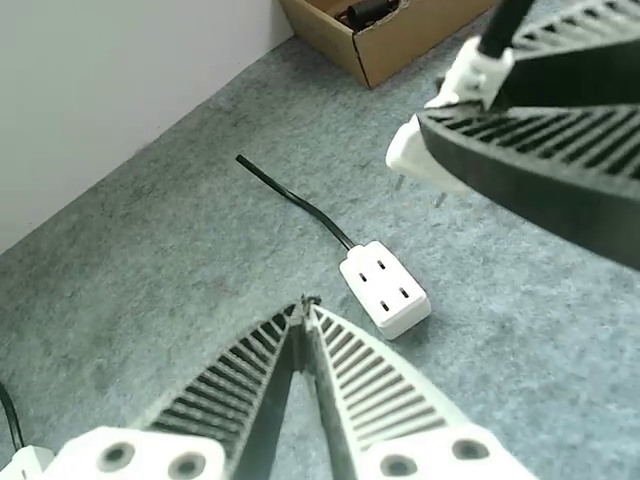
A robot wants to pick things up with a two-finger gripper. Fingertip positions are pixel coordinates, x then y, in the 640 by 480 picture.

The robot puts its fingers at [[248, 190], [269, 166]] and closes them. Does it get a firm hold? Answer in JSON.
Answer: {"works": true}

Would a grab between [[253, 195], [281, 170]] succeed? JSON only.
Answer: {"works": true}

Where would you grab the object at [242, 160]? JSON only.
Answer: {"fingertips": [[256, 196], [280, 170]]}

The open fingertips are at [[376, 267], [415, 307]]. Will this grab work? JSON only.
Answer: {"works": false, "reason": "too_narrow"}

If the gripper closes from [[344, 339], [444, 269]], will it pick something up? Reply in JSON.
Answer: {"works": true}

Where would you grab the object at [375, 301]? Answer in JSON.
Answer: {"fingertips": [[346, 319], [424, 266]]}

